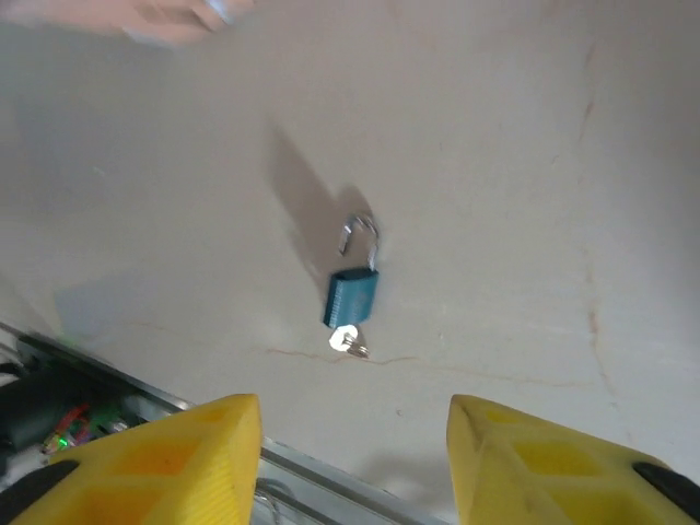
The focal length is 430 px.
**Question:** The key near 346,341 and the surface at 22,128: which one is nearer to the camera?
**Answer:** the key near 346,341

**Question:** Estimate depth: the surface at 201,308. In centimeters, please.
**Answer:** 27.6cm

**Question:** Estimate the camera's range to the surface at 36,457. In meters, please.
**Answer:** 0.370m

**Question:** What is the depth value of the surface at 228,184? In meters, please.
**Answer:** 0.235m

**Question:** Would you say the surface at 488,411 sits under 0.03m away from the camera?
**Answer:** no

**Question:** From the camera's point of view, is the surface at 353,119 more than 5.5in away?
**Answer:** yes

